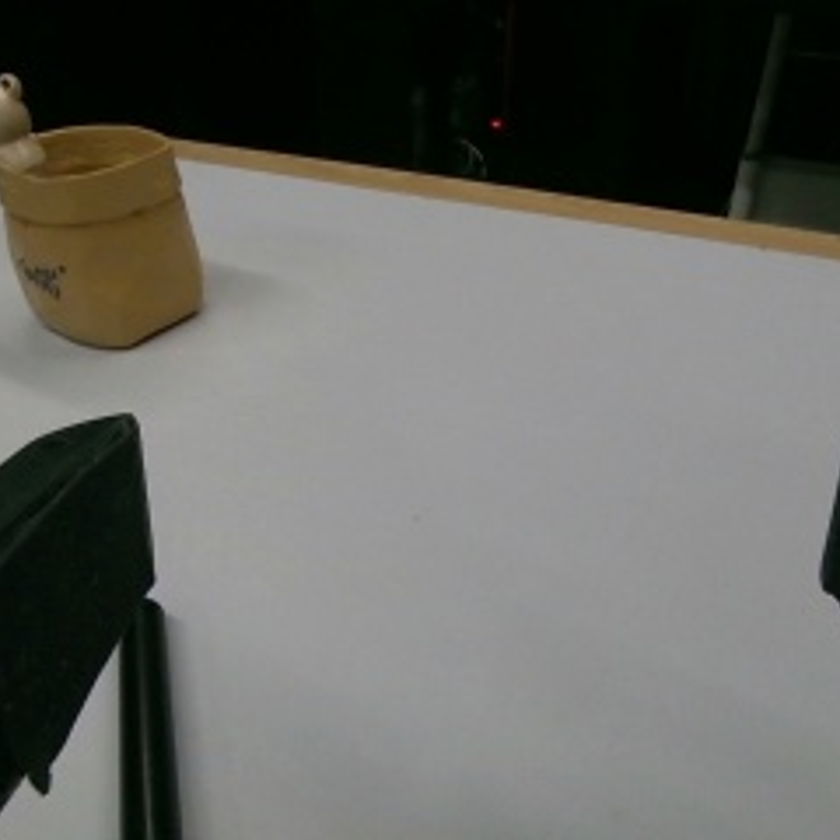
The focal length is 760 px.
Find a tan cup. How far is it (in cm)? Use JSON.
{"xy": [103, 250], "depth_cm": 30.7}
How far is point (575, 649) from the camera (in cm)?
19.3
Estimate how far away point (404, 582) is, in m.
0.213
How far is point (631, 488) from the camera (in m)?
0.244
